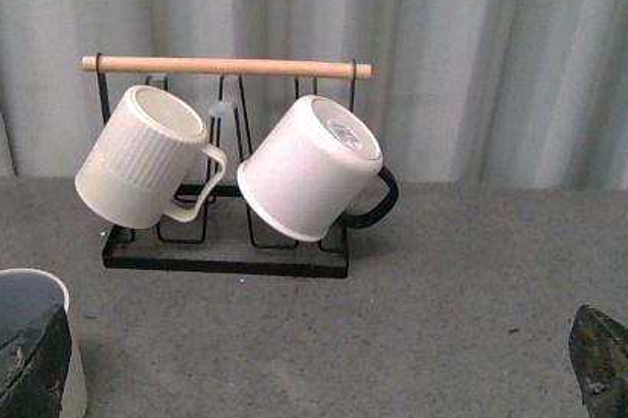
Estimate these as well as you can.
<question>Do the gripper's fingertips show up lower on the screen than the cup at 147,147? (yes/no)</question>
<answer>yes</answer>
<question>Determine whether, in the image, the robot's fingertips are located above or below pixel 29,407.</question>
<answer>above</answer>
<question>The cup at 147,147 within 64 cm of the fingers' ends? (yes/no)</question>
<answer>yes</answer>
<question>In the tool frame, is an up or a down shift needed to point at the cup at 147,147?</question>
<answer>down</answer>
